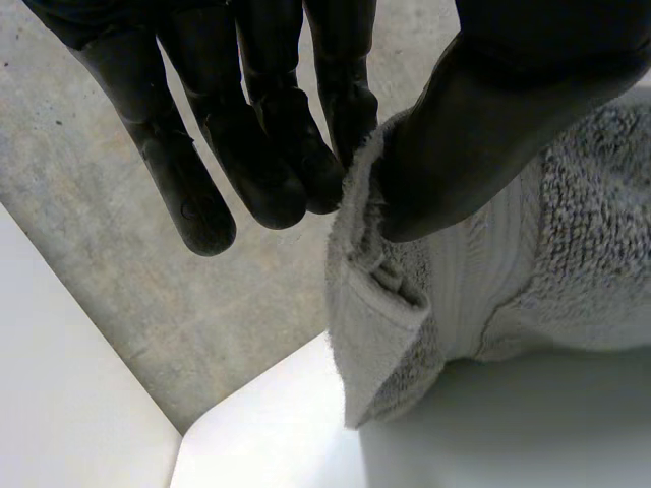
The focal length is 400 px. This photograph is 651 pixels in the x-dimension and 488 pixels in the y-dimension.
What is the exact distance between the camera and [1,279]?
45.4 centimetres

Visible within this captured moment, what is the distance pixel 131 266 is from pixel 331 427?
1.226 ft

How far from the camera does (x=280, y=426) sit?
0.471 m

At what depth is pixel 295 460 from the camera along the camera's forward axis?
39.9cm

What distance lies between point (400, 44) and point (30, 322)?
0.644m

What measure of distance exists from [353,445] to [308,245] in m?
0.332

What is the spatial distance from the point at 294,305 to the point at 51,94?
1.483 ft

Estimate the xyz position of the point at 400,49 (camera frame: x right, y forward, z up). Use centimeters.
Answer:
(11.9, 63.9, 31.9)

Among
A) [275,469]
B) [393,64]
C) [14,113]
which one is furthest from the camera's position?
[393,64]

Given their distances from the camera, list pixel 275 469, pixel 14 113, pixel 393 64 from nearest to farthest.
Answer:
pixel 275 469, pixel 14 113, pixel 393 64

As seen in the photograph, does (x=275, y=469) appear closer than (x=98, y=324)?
Yes

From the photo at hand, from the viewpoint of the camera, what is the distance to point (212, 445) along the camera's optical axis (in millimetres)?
521

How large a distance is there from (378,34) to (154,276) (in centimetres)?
51.2

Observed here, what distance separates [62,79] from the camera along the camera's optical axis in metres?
0.535

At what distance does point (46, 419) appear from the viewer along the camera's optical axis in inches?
15.20

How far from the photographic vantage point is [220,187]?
1.968 ft

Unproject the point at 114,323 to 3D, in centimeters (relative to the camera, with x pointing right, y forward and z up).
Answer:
(-31.5, 58.9, -11.4)

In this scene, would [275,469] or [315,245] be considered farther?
[315,245]

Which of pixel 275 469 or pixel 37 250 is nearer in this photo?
pixel 275 469

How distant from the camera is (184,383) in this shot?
0.619m

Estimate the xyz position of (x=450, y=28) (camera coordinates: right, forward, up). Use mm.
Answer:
(204, 654, 361)

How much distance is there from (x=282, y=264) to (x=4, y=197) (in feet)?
1.285

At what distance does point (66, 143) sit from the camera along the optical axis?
0.546 m
